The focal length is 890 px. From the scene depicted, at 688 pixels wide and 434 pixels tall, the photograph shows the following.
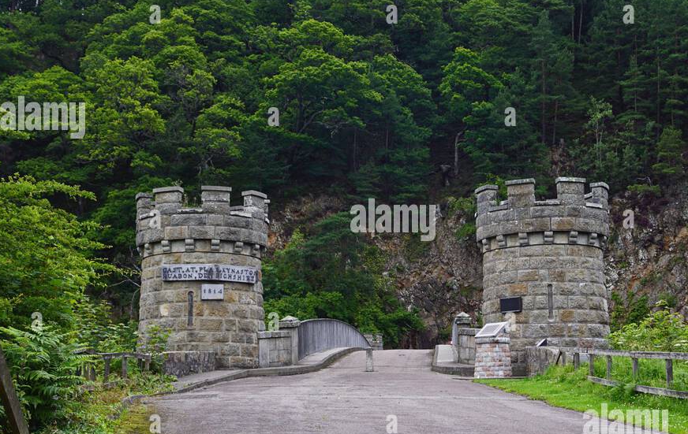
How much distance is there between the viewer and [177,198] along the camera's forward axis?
2614 cm

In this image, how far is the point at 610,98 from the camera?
177 ft

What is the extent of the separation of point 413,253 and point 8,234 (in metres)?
39.8

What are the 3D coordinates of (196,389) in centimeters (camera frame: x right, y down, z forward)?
(-314, 369, 1905)

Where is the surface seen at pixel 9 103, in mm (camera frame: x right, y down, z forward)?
(-17166, -5804, 47046)

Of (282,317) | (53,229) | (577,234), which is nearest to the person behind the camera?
(53,229)

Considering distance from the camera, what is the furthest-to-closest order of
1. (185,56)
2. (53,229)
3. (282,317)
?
(185,56) > (282,317) > (53,229)

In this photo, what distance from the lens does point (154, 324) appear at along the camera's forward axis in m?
25.4

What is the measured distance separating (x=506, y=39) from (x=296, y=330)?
1299 inches

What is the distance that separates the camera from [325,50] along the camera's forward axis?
53.7 m

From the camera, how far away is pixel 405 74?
178 ft

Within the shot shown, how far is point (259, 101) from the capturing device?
5074 centimetres

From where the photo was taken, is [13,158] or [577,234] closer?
[577,234]

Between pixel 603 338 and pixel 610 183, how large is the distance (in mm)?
25236

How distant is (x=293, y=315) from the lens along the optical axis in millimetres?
41182

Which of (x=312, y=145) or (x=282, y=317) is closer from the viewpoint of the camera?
(x=282, y=317)

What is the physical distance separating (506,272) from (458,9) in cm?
3893

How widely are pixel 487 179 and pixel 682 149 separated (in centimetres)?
1115

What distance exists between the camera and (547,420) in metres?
12.6

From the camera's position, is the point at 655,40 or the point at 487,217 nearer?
the point at 487,217

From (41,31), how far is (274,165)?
18.7 metres

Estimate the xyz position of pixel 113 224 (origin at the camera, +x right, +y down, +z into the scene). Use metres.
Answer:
(-11.73, 0.42, 46.06)

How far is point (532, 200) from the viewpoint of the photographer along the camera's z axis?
25.4 m
